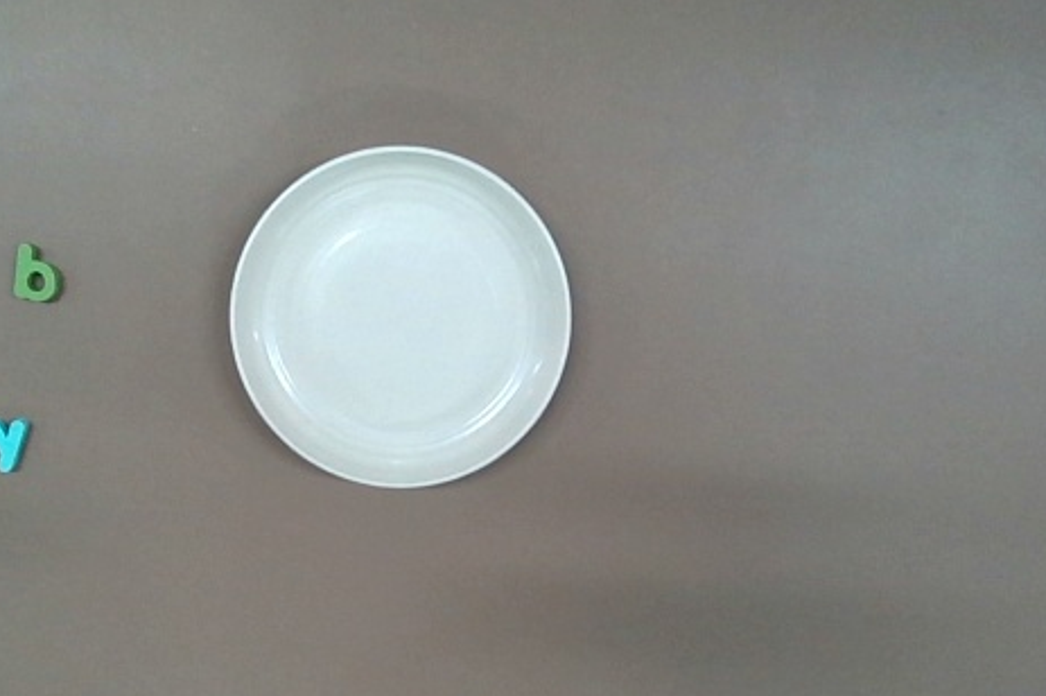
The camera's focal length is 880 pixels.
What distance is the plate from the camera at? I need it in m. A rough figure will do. 0.53 m
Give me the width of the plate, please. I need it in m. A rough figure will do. 0.20 m
